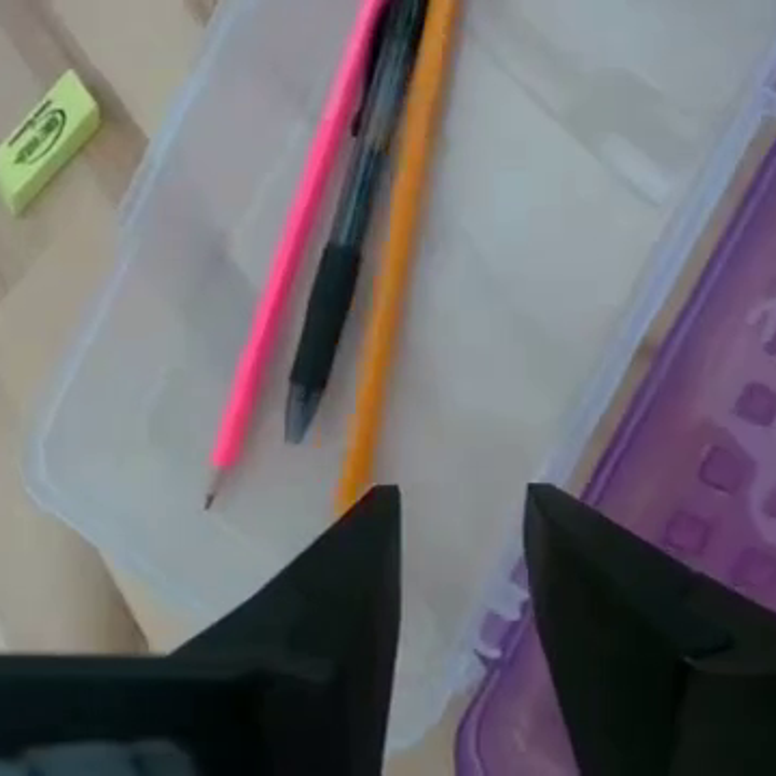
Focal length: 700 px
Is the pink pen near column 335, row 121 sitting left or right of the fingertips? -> left
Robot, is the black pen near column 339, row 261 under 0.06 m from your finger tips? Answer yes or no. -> no
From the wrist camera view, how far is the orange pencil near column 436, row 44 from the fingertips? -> 0.138 m
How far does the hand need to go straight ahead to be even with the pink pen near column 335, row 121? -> 0.117 m
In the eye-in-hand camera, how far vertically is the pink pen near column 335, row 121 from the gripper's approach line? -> up by 0.058 m
